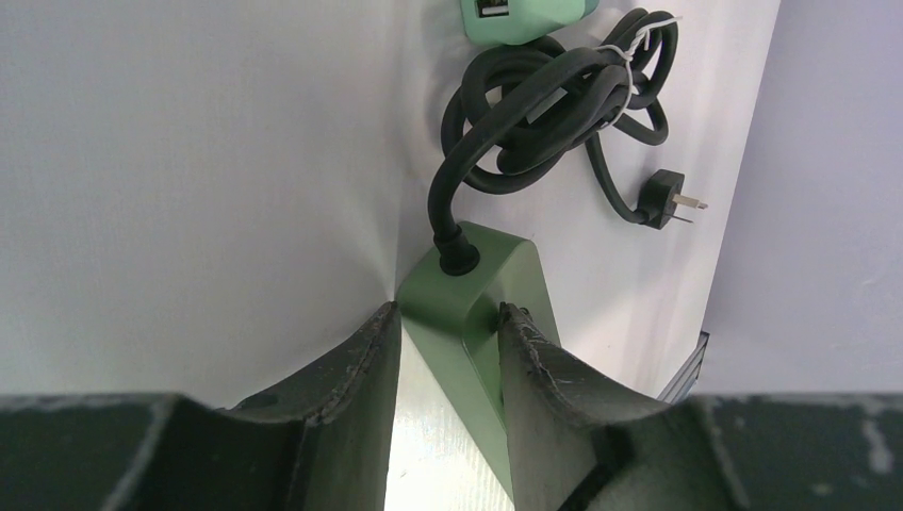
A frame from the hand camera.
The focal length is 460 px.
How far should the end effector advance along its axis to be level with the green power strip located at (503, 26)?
63mm
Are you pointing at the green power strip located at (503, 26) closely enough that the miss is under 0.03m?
no
